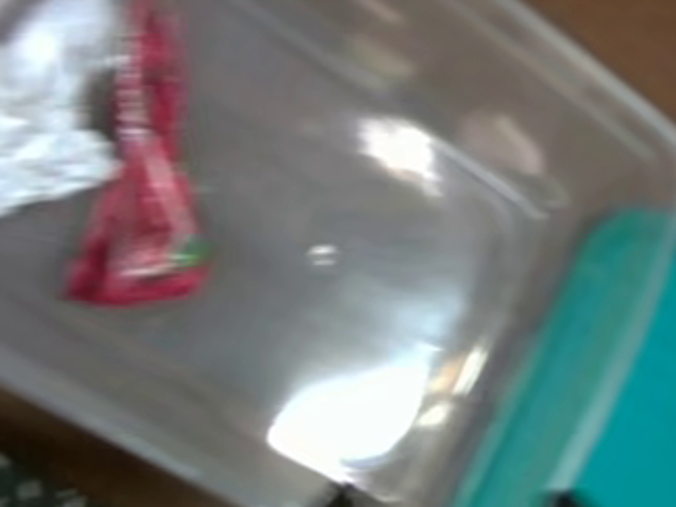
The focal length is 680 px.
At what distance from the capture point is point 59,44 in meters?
0.28

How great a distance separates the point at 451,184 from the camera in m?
0.33

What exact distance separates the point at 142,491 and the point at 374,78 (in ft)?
0.68

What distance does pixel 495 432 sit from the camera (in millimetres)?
305

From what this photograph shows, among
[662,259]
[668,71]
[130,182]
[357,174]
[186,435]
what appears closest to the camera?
[662,259]

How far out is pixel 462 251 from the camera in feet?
1.06

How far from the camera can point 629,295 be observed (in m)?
0.24

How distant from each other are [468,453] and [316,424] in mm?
71

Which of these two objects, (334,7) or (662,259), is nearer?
(662,259)

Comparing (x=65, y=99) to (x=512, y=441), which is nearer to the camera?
(x=65, y=99)

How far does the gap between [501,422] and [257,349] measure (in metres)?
0.12

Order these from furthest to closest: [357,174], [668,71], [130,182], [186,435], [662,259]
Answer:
[668,71] > [357,174] > [186,435] > [130,182] > [662,259]

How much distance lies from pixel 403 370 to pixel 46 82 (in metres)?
0.18

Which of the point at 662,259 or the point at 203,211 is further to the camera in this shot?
the point at 203,211

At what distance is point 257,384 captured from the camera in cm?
29.7

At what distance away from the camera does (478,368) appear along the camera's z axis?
0.31 metres

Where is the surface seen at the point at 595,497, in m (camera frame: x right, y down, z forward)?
(0.126, 0.120, 0.312)

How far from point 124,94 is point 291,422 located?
0.14 metres

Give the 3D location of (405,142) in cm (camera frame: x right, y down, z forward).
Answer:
(3.3, -5.3, 32.8)

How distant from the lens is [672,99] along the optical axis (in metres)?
0.37

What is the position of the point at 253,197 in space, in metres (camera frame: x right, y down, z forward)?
(-0.036, -0.025, 0.312)

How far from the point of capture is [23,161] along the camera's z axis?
0.24m

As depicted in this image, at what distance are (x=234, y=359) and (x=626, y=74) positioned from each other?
0.26 m
